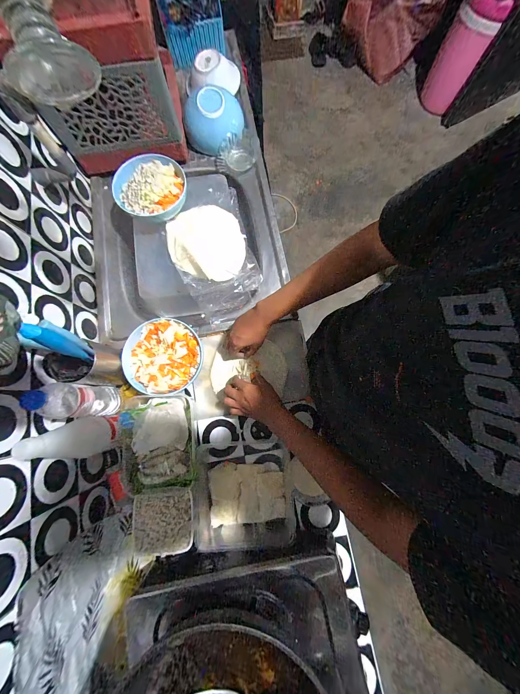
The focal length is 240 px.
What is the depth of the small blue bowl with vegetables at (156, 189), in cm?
61.4
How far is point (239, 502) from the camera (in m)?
0.502
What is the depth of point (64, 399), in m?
0.453
